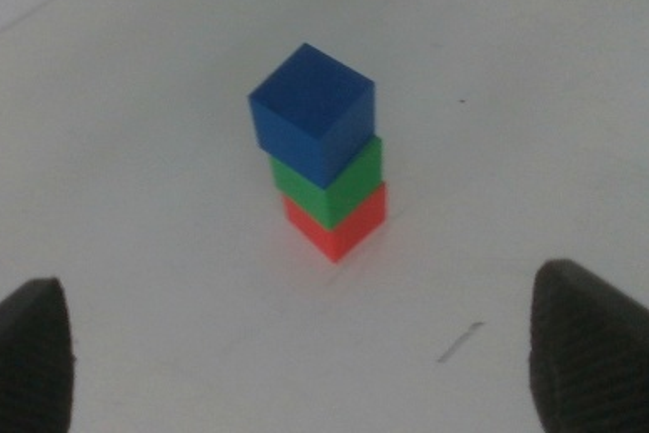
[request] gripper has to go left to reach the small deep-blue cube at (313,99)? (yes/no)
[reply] no
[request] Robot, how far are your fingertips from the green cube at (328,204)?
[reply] 33.7 centimetres
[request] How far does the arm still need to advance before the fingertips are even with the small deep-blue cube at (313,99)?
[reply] 29.8 centimetres
